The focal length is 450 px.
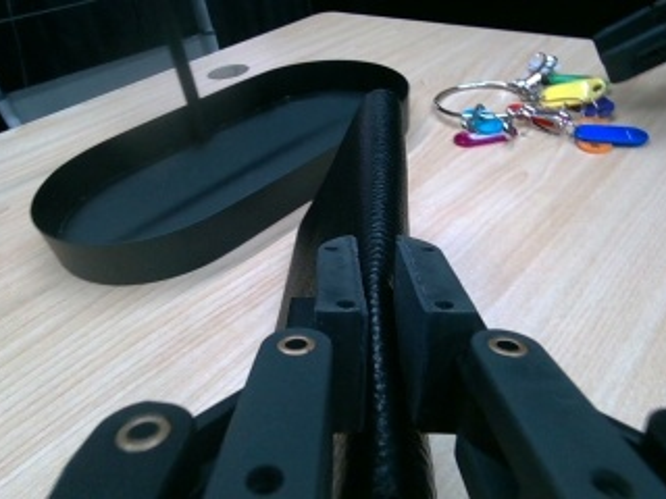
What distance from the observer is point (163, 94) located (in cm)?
49.7

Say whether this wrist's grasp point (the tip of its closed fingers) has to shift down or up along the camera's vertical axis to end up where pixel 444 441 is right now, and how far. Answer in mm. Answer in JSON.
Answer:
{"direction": "down", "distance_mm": 69}

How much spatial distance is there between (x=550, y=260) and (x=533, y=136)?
139 mm

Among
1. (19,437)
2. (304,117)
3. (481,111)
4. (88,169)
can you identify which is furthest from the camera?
(304,117)

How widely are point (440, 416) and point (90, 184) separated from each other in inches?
13.02

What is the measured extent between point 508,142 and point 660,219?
117mm

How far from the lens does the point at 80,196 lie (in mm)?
327

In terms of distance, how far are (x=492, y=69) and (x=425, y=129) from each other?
144mm

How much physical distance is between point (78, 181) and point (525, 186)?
310 millimetres

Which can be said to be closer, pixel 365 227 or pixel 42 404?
pixel 365 227

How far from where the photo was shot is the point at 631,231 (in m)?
0.24

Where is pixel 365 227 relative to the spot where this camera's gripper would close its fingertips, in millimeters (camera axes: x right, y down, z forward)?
(2, -15, 42)

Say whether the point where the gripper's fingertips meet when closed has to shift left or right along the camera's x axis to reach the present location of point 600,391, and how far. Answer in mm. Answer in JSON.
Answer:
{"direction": "right", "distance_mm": 97}

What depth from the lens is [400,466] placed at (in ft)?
0.26

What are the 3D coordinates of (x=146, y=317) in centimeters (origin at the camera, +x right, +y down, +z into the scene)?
(-9.8, 3.6, 23.8)

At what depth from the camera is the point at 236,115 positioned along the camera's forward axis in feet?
1.34

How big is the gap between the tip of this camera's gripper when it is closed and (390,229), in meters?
0.04

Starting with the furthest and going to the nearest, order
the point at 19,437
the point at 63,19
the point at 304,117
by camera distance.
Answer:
the point at 63,19 > the point at 304,117 > the point at 19,437

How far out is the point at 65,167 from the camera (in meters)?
0.32

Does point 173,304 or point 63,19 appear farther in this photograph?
point 63,19

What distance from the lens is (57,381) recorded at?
21.2 cm

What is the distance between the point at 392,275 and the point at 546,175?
214 mm

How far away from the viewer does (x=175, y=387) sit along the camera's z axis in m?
0.20

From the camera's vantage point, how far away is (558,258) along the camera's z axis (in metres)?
0.24

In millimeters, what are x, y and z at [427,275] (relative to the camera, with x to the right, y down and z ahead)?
(19, 5, 90)

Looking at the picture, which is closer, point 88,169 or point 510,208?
point 510,208

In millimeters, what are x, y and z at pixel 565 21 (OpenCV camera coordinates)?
(322, -317, 624)
